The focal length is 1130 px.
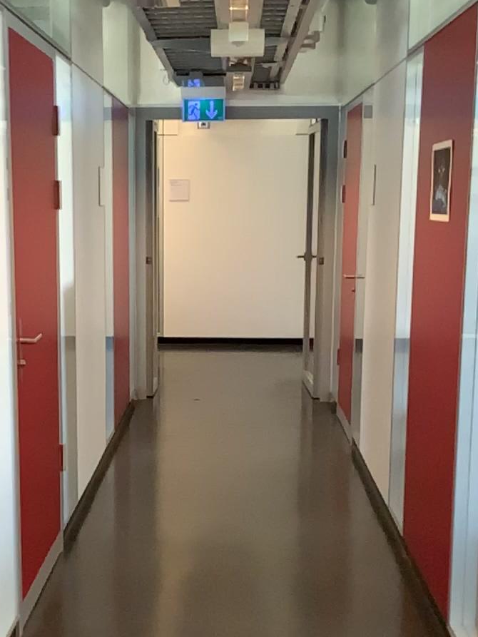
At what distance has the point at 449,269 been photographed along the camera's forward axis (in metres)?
4.18

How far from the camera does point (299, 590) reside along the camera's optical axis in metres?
4.50

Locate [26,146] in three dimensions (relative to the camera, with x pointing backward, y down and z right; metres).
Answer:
(-4.09, -0.62, -0.77)

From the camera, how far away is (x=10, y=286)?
12.7 feet

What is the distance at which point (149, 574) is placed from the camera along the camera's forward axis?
4636 mm

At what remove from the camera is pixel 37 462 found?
4.30 m

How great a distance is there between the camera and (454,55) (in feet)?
13.5

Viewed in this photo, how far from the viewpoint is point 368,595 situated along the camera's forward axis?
447 cm

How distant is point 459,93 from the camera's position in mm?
4065

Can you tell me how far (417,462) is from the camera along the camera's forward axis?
445cm
